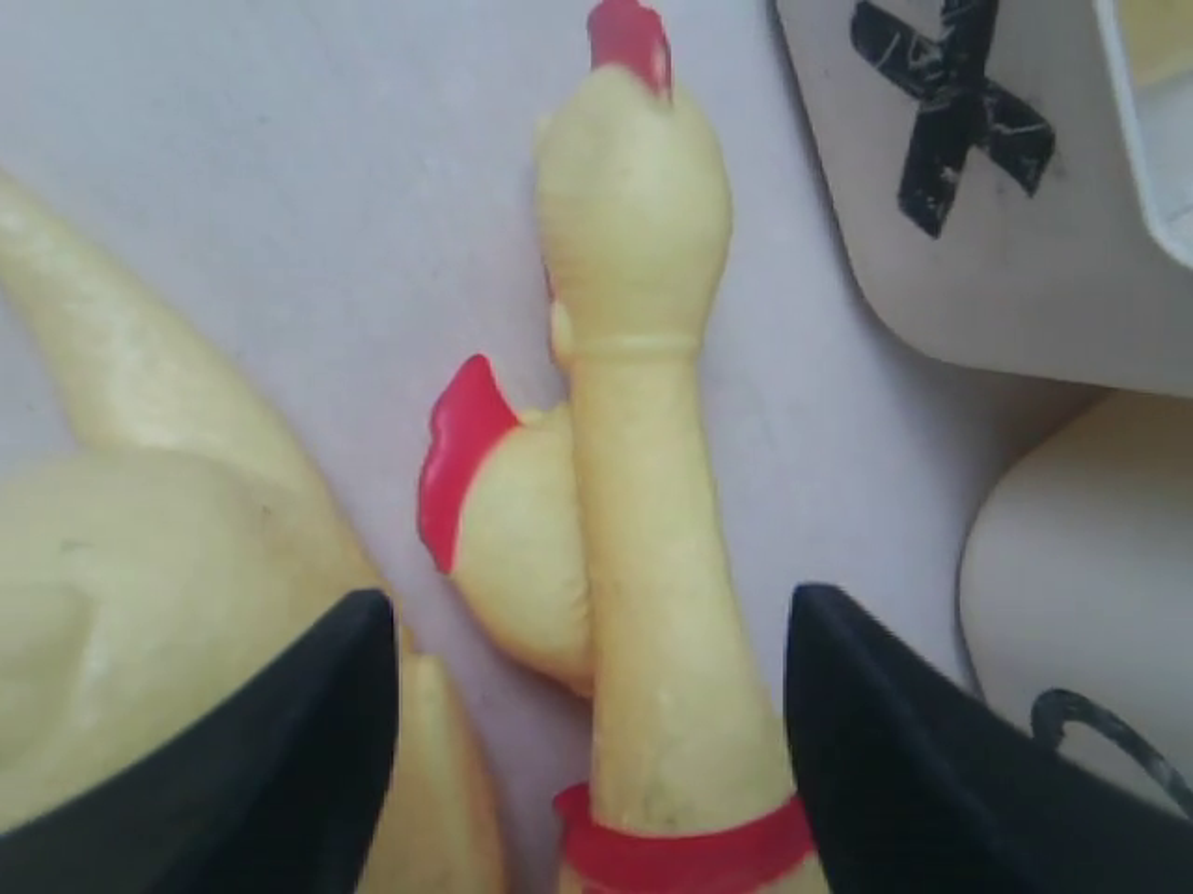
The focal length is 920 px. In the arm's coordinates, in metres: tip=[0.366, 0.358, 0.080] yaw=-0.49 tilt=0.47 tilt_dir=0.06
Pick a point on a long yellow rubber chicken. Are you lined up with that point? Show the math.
Long yellow rubber chicken: pixel (569, 516)
Spot straight below the gripper: (445, 526)
Gap right in the image ≈ 0.022 m
Gap up in the image ≈ 0.003 m
Image right, in the arm's axes = (cos(yaw), sin(yaw)) = (cos(-0.49), sin(-0.49)) = (0.882, -0.471)
Image up, in the arm's axes = (-sin(yaw), cos(yaw)) = (0.471, 0.882)
Move = gap right × image right + gap up × image up = 0.022 × (0.882, -0.471) + 0.003 × (0.471, 0.882) = (0.021, -0.008) m
Goal = tip + move = (0.366, 0.358) + (0.021, -0.008) = (0.387, 0.350) m
Distance to move = √(0.021² + (-0.008)²) = 0.022 m
Lined up (within 0.02 m)? 0.022 ≥ 0.02, so no
